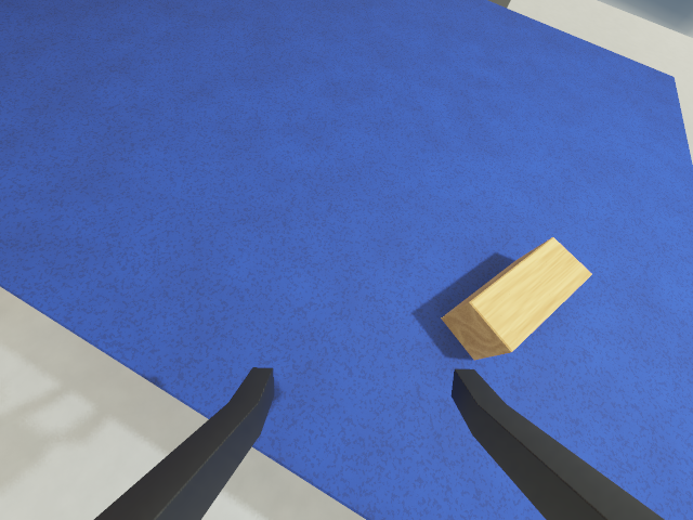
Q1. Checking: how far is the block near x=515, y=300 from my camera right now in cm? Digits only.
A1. 23.8

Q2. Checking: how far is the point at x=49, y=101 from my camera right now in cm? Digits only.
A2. 33.4

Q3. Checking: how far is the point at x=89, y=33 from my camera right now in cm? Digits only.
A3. 40.3

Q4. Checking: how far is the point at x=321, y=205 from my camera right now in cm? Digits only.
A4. 32.3

